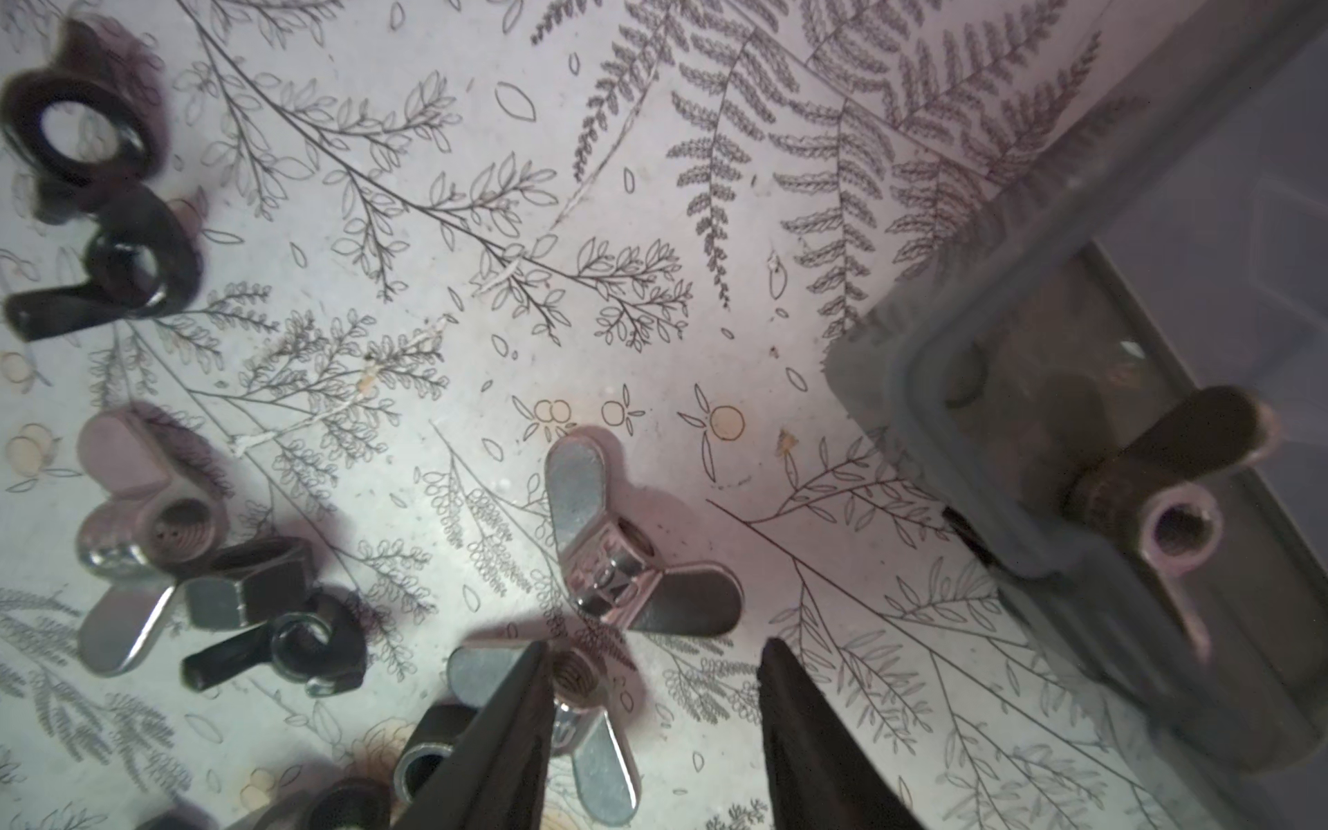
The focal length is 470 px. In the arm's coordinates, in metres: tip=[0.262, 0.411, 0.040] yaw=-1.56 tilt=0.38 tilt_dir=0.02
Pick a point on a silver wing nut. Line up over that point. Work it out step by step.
Silver wing nut: pixel (624, 546)
Spot straight below the gripper: (652, 619)
Error right in the image ≈ -0.006 m
Error up in the image ≈ 0.018 m
Image right, in the arm's axes = (cos(yaw), sin(yaw)) = (cos(-1.56), sin(-1.56)) = (0.011, -1.000)
Image up, in the arm's axes = (-sin(yaw), cos(yaw)) = (1.000, 0.011)
Move = error right * image right + error up * image up = -0.006 * (0.011, -1.000) + 0.018 * (1.000, 0.011) = (0.018, 0.006) m
Target = tip + move = (0.262, 0.411) + (0.018, 0.006) = (0.280, 0.417) m
Length of the move = sqrt(0.018^2 + 0.006^2) = 0.019 m
Lined up before the move (within 0.02 m)? 0.019 < 0.02, so yes
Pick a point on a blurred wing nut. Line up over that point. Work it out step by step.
Blurred wing nut: pixel (1173, 517)
Spot straight below the gripper: (652, 619)
Error right in the image ≈ 0.109 m
Error up in the image ≈ 0.028 m
Image right, in the arm's axes = (cos(yaw), sin(yaw)) = (cos(-1.56), sin(-1.56)) = (0.011, -1.000)
Image up, in the arm's axes = (-sin(yaw), cos(yaw)) = (1.000, 0.011)
Move = error right * image right + error up * image up = 0.109 * (0.011, -1.000) + 0.028 * (1.000, 0.011) = (0.029, -0.109) m
Target = tip + move = (0.262, 0.411) + (0.029, -0.109) = (0.291, 0.302) m
Length of the move = sqrt(0.029^2 + (-0.109)^2) = 0.113 m
Lined up before the move (within 0.02 m)? 0.113 >= 0.02, so no
